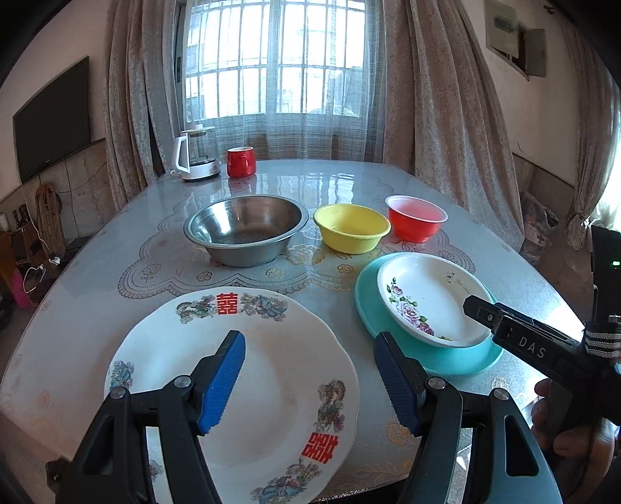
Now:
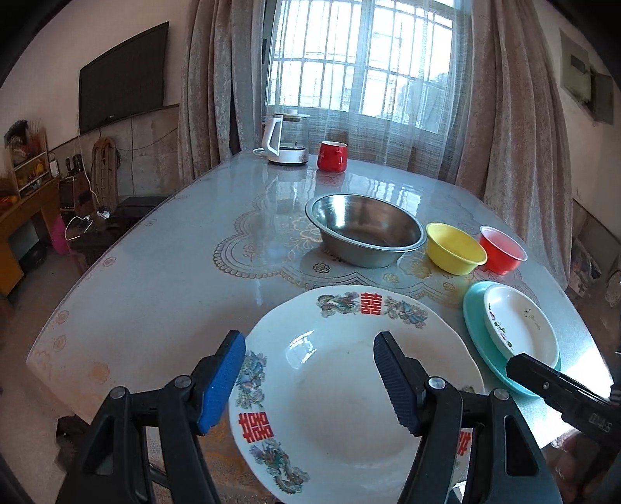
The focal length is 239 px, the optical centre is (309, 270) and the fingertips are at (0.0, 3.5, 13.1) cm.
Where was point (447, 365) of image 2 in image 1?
[310, 356]
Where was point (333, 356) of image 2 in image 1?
[195, 359]
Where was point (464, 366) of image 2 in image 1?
[331, 355]
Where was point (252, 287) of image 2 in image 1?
[144, 306]
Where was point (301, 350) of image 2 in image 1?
[163, 357]
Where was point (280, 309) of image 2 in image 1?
[145, 322]
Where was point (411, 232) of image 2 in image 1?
[295, 219]
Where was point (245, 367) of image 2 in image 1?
[116, 375]
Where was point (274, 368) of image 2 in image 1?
[140, 375]
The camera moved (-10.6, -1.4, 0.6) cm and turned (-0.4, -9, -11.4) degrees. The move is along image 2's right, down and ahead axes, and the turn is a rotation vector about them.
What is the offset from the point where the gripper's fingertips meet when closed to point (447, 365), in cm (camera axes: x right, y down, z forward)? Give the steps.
Same point in image 1: (310, 356)
Lens distortion: too large to triangulate
Depth ~ 17.5 cm
Right of the camera ~ 12.3 cm
Down from the camera ~ 8.4 cm
From the fingertips = (right, down, depth) - fingertips = (12.3, 8.4, 17.5) - (0.0, 3.5, 13.1) = (12.3, 4.9, 4.4) cm
Would closing now pinch that exact spot? no
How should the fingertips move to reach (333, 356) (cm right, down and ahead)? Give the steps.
Same point in image 1: (195, 359)
Lens distortion: too large to triangulate
Depth ~ 19.8 cm
Right of the camera ~ 2.1 cm
Down from the camera ~ 7.4 cm
From the fingertips = (right, down, depth) - fingertips = (2.1, 7.4, 19.8) - (0.0, 3.5, 13.1) = (2.1, 3.9, 6.7) cm
Would closing now pinch that exact spot? no
